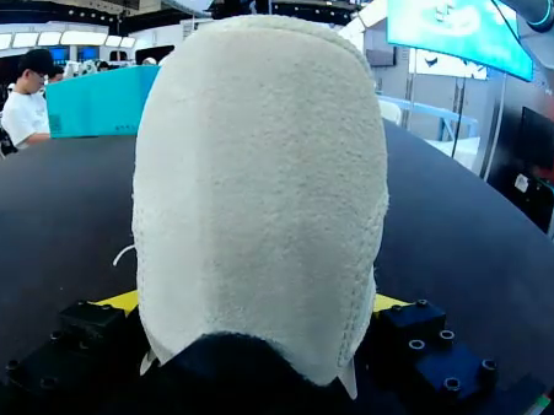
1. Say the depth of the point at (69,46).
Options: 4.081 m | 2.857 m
4.081 m
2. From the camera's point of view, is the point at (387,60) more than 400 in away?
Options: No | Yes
No
